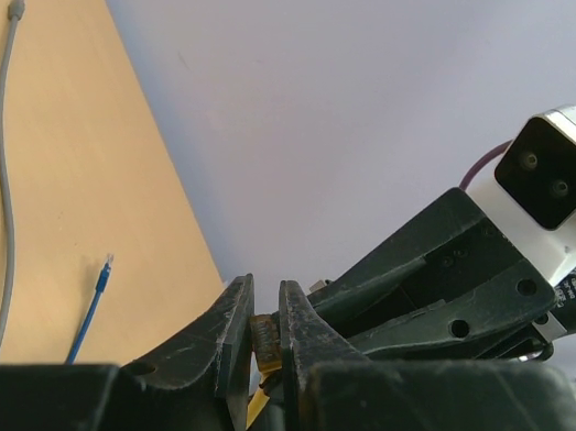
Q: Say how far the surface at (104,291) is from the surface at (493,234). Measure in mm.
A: Approximately 435 mm.
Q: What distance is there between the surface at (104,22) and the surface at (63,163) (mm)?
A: Just about 320 mm.
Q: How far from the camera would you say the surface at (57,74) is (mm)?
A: Estimated at 543 mm.
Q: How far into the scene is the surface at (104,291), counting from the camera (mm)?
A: It's about 492 mm away.
